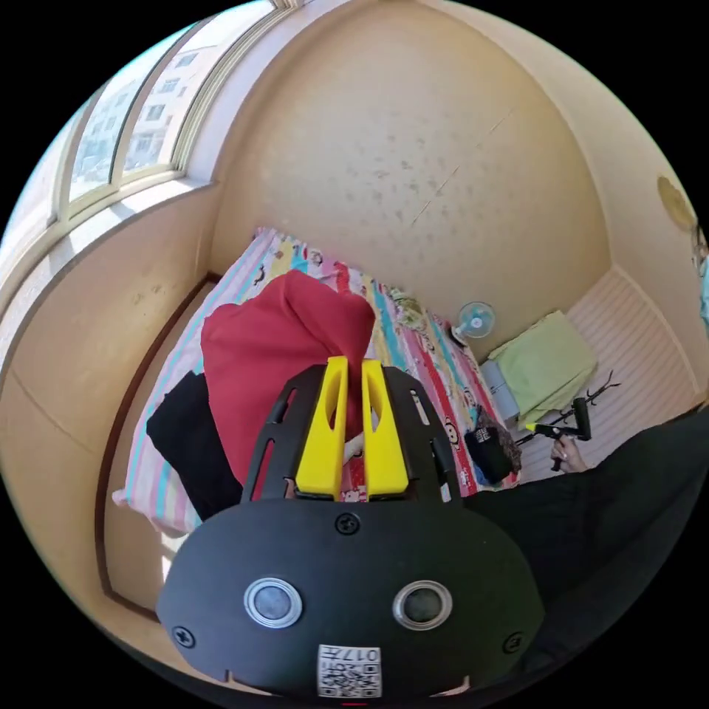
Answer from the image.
how far apart point [529, 416] and the striped bed at [436, 368]
Use centimeters. No need to be exact. Don't use digits.
one hundred eighty-two centimetres
Need depth of the striped bed at [436, 368] from the camera. Use centimeters. No need to be exact. Don't use digits.
one hundred forty-five centimetres
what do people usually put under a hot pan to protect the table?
a trivet
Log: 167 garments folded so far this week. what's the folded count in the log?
167 garments
How far away does point [529, 416] sit from the point where this was shot (centimeters)? No need to be exact. Don't use digits.
two hundred four centimetres
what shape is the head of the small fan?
round
Depth of point [533, 364] from the viewer (centimeters)? No need to be exact. Don't use digits.
two hundred five centimetres
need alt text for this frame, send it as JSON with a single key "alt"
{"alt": "Fisheye view of a gripper over red and black clothing on a striped bed near a window"}
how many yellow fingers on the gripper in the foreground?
There are two yellow fingers.
